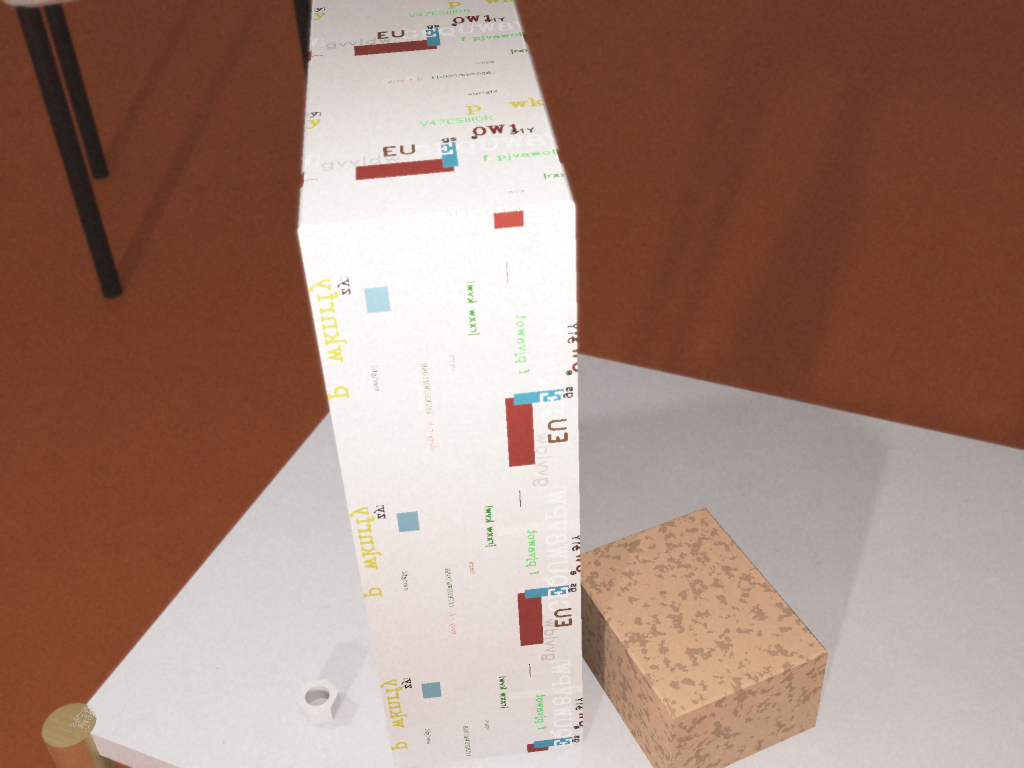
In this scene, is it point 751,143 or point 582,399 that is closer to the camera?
point 582,399

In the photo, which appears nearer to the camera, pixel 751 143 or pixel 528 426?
pixel 528 426

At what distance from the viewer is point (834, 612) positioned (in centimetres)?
44.4

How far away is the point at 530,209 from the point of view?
0.904 feet

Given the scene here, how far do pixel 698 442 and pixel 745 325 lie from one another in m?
1.144

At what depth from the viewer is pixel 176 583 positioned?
51.74 inches

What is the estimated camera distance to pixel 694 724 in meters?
0.372

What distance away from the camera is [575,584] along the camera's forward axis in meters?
0.354

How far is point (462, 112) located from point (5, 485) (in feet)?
4.251

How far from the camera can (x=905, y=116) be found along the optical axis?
6.854ft

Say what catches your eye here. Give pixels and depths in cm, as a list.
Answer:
- nut (315, 693): 42.2 cm

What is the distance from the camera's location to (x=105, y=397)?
1.576m

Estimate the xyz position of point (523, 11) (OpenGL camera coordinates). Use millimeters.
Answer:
(24, 777, -2538)

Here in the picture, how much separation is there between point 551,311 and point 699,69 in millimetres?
2091

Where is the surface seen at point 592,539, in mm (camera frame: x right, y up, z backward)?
(32, -61, -478)

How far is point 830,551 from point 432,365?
0.756 ft

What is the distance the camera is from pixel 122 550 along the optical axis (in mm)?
1357

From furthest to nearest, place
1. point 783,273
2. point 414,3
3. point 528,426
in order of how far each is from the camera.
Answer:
point 783,273, point 414,3, point 528,426
